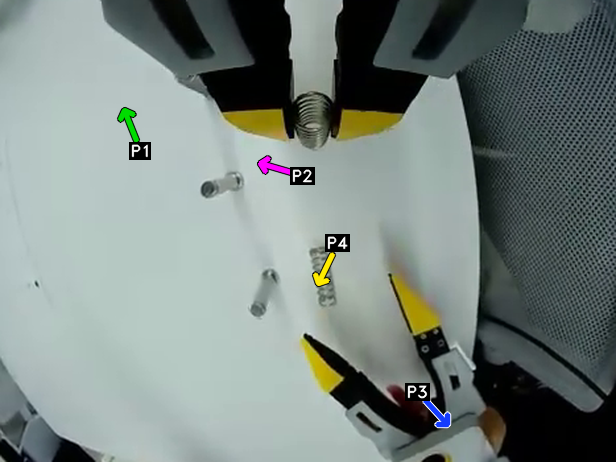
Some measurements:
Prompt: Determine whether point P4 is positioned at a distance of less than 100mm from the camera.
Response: Nope

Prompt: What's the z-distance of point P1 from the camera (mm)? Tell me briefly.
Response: Point P1 sits 209mm from the camera.

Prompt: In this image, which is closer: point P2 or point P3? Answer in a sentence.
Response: When point P2 and point P3 are compared by distance to the camera, the closer is point P3.

